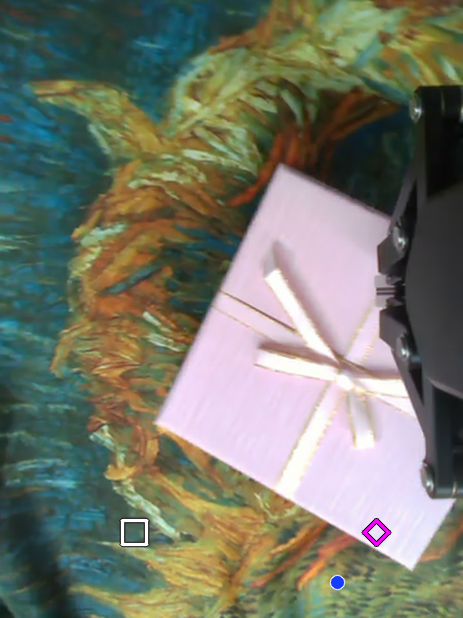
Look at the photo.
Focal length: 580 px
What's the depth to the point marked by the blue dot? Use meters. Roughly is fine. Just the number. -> 0.41
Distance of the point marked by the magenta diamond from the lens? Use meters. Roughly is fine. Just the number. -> 0.29
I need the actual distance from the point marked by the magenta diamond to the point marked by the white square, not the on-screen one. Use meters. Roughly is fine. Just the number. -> 0.18
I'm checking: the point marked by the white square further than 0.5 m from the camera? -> no
